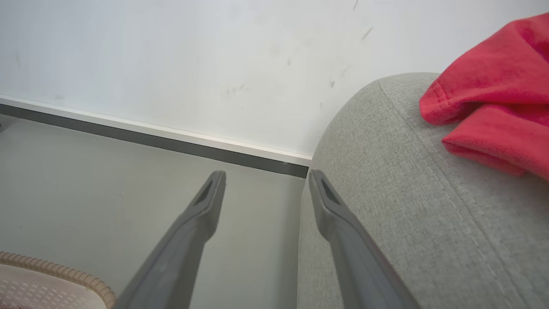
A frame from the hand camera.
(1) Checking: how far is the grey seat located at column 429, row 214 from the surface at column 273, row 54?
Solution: 14.7 inches
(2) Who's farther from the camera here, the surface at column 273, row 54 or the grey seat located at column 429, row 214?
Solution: The surface at column 273, row 54
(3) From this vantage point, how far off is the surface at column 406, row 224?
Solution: 4.4 inches
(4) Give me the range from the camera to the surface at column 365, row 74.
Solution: 14.8 inches
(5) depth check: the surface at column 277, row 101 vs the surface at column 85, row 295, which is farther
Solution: The surface at column 277, row 101
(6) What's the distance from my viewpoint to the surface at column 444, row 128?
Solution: 5.1 inches
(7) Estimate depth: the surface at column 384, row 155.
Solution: 6.0 inches
